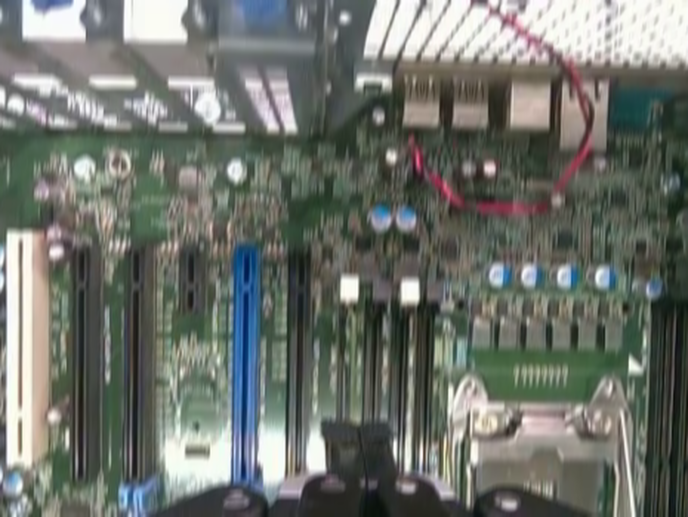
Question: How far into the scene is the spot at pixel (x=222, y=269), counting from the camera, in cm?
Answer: 23

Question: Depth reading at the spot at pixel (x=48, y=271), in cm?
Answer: 22

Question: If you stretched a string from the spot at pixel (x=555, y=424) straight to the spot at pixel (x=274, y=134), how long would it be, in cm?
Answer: 16

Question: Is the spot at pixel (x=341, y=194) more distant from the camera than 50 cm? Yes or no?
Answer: no

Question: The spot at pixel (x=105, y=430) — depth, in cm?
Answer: 22

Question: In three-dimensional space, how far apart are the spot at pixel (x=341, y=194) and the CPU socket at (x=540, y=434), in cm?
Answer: 12

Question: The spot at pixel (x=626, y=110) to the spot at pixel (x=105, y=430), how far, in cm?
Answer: 23

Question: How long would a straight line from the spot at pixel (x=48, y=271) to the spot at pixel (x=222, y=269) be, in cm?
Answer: 7

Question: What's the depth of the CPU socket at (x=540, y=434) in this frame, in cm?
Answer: 23

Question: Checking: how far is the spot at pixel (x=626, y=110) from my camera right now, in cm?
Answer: 22

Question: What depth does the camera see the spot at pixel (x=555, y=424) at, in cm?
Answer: 23

